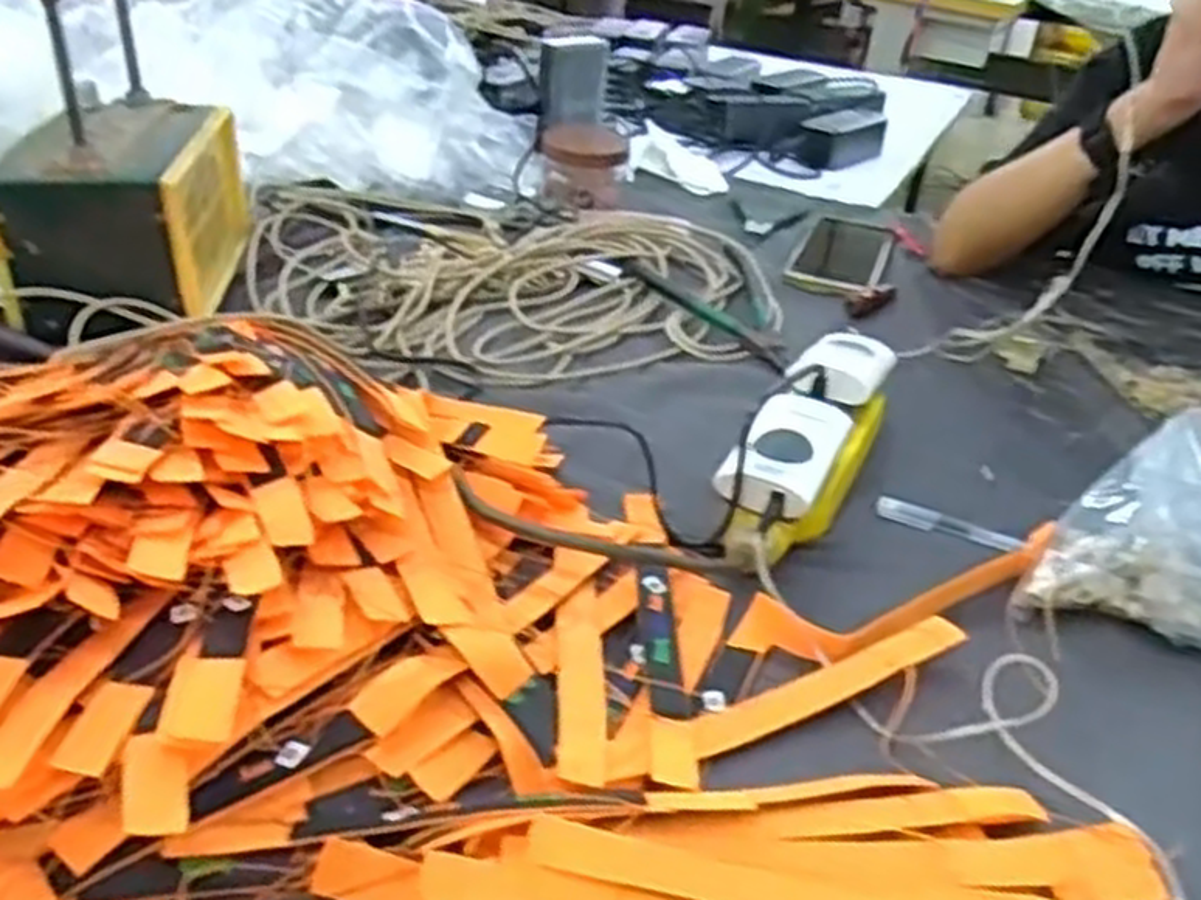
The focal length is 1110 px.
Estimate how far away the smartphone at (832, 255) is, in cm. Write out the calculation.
Opposite edges: (789, 256), (891, 255)
Actual size across the line of sight: about 9.4 cm
Size in pixels = sqrt((891 - 789)^2 + (256 - 255)^2) = 102 px
Distance from the camera = focal length * actual size / size in pixels = 1110 * 9.4 / 102 = 102.3 cm
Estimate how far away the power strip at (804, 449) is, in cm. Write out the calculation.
Opposite edges: (861, 335), (743, 558)
Actual size across the line of sight: about 15.5 cm
Size in pixels = sqrt((861 - 743)^2 + (558 - 335)^2) = 252 px
Distance from the camera = focal length * actual size / size in pixels = 1110 * 15.5 / 252 = 68.3 cm
